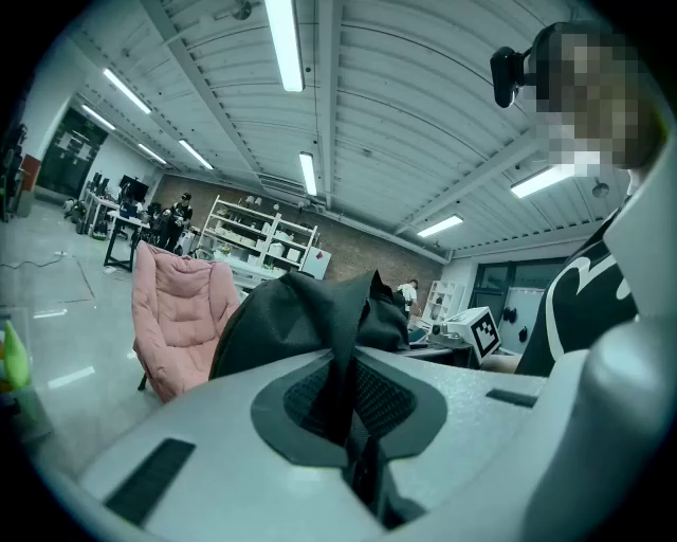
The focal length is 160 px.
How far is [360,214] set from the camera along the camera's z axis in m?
4.388

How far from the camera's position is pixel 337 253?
4449mm

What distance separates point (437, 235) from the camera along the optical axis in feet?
12.598

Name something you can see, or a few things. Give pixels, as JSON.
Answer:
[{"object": "pink seat", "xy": [175, 319]}]

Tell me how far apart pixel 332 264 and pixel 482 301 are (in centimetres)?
422.1

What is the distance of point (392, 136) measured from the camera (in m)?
1.656

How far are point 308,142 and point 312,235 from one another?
2033mm

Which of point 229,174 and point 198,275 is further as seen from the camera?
point 229,174

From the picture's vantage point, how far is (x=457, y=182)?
6.237 ft

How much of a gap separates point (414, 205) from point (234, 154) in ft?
14.467

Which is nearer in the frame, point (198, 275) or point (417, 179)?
point (198, 275)

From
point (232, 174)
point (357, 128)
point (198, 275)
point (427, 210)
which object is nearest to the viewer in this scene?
point (198, 275)

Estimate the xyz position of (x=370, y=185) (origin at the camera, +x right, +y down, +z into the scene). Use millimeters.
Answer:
(620, -1713, 2968)

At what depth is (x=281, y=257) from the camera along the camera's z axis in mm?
3795

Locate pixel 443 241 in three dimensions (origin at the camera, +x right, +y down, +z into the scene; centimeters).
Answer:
(293.8, -81.5, 402.7)

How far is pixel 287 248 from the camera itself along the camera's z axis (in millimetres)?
3919

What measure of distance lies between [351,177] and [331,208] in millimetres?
1573

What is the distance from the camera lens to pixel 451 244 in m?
3.953
